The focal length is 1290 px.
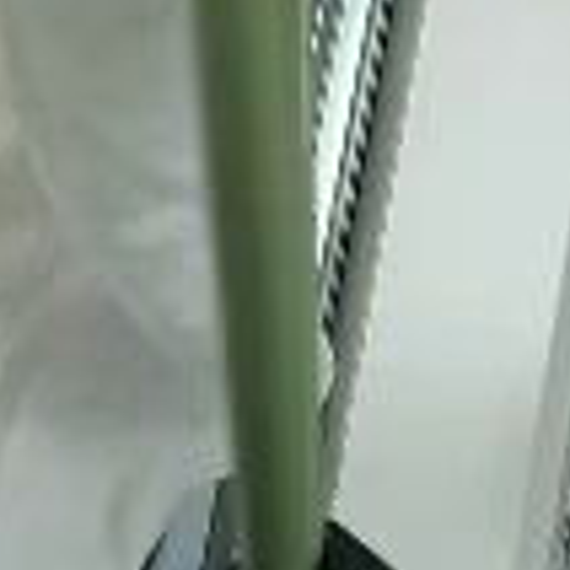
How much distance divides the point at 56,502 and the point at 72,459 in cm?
1.0

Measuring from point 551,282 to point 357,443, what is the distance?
0.077 metres

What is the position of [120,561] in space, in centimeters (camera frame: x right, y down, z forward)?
(-3.8, 6.4, 29.5)

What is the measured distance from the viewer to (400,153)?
1.146 feet

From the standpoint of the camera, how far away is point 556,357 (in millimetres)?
366

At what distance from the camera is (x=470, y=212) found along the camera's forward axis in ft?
1.172

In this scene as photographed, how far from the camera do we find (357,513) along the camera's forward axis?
335 mm

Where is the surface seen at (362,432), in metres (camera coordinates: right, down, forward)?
(0.020, 0.039, 0.337)

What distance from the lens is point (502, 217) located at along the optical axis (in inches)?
14.23

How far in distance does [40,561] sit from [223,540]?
50mm

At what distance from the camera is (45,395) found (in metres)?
0.287

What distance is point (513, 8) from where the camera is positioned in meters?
0.368

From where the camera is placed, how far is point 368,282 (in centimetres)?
34.3

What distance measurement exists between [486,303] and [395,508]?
6.3cm

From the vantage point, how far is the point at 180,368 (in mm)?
298

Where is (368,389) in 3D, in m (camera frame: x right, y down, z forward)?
(0.022, 0.028, 0.339)

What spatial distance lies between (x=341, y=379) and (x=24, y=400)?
0.295 ft

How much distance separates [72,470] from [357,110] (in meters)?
0.124
